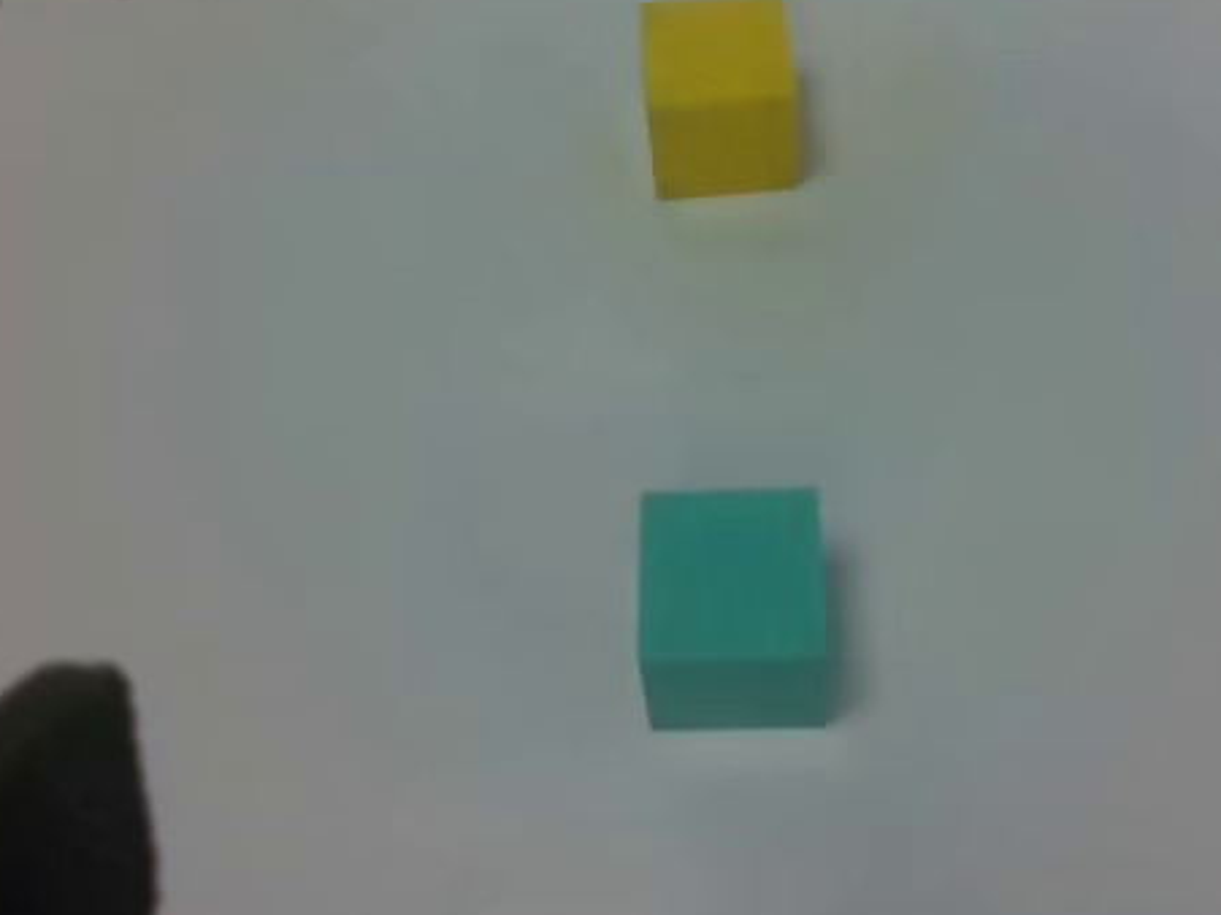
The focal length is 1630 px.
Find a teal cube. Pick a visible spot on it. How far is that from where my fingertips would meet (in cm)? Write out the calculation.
Where the fingertips would meet: pixel (710, 734), depth ~ 12.0 cm
Teal cube: pixel (735, 561), depth ~ 33.1 cm
Ahead = object depth - fingertip depth = 33.1 - 12.0 = 21.1 cm
Right of the fingertips ~ 1.3 cm
Down from the fingertips ~ 1.9 cm
Straight-line distance = sqrt(ahead**2 + right**2 + down**2) = sqrt(21.1**2 + 1.3**2 + 1.9**2) = 21.2 cm
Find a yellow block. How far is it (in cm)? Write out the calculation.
Location: (721, 74)
Edges: (648, 102), (797, 88)
Size in the image = sqrt((797 - 648)**2 + (102 - 88)**2) = 150 px
Actual size ~ 3.7 cm
Distance = focal length * actual size / size in the image = 1630 * 3.7 / 150 = 40.2 cm
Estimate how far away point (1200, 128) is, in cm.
42.8
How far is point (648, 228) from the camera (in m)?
0.421
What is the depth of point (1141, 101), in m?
0.435
